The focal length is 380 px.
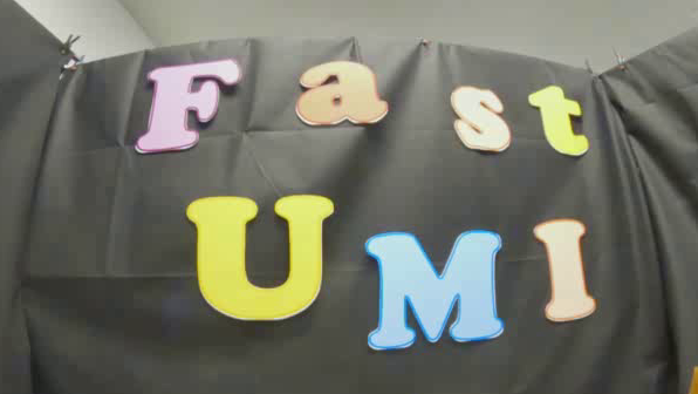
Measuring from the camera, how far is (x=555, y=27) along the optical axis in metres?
2.140

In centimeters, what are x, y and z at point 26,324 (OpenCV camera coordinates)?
(-89.4, 35.8, 69.5)

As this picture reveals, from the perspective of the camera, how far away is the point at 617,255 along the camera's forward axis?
34.61 inches

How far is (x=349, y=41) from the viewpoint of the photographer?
113.5 cm

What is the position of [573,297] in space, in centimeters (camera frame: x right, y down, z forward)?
(62.1, 27.7, 85.9)

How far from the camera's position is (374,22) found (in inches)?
98.25

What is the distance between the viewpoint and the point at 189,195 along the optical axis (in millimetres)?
902

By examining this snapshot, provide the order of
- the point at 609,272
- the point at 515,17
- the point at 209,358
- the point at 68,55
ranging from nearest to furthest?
the point at 209,358 → the point at 609,272 → the point at 68,55 → the point at 515,17

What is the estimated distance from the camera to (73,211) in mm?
839

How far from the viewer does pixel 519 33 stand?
90.82 inches

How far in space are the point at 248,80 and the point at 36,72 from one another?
724mm

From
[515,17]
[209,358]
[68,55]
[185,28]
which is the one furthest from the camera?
[185,28]

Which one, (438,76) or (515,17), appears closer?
(438,76)

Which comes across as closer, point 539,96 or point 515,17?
point 539,96

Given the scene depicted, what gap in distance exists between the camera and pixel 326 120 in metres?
1.023

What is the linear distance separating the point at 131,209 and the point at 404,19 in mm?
2364

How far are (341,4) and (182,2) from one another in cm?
116.5

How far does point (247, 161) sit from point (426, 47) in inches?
28.15

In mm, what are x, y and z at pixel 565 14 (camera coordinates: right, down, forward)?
(1500, -1497, 1990)

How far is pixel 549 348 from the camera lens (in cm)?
77.8

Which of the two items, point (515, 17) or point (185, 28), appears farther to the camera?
point (185, 28)

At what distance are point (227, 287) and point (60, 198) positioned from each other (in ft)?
1.952

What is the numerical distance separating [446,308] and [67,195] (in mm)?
1097
